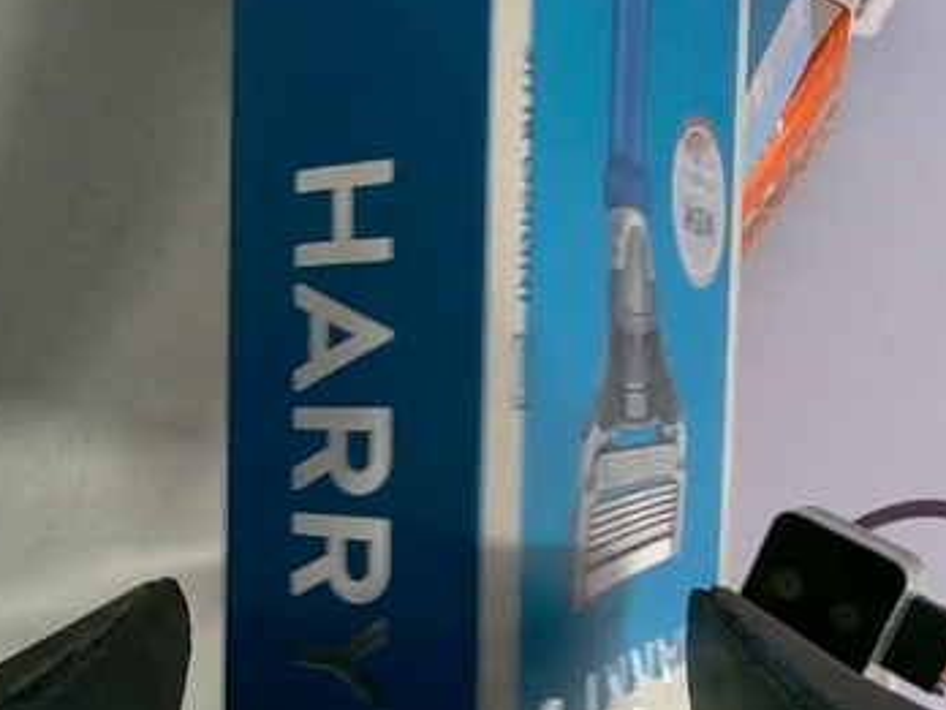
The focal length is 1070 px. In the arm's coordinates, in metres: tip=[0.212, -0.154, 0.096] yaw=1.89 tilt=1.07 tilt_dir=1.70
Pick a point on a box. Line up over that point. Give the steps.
Box: pixel (490, 9)
Where the gripper would land: (439, 600)
Offset right in the picture: about 0.035 m
Offset up in the picture: about 0.067 m
Picture right, in the arm's axes = (cos(yaw), sin(yaw)) = (cos(1.89), sin(1.89)) = (-0.314, 0.949)
Picture up, in the arm's axes = (-sin(yaw), cos(yaw)) = (-0.949, -0.314)
Move = offset right * picture right + offset up * picture up = 0.035 * (-0.314, 0.949) + 0.067 * (-0.949, -0.314) = (-0.075, 0.012) m
New position = tip + move = (0.212, -0.154) + (-0.075, 0.012) = (0.137, -0.142) m
Length of the move = sqrt((-0.075)^2 + 0.012^2) = 0.076 m
Lined up to begin with (within 0.02 m)? 0.076 >= 0.02, so no
